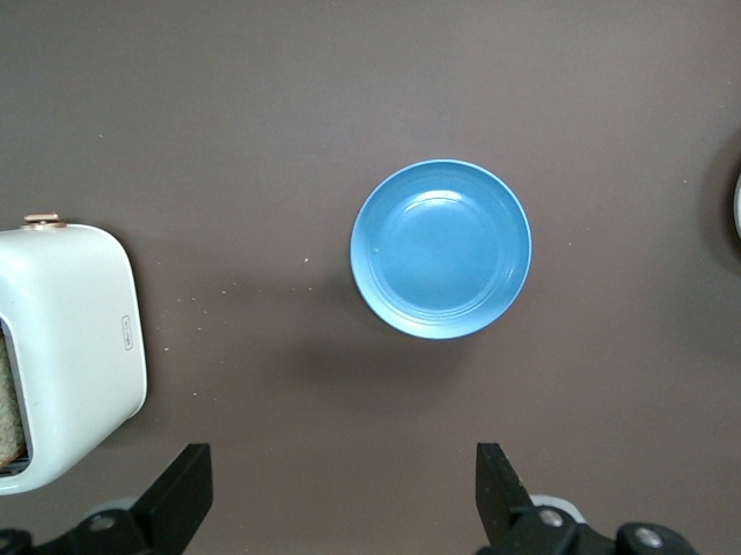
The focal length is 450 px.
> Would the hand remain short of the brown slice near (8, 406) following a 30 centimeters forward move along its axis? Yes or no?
no
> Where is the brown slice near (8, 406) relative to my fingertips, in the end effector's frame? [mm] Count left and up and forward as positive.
(+292, -58, +199)
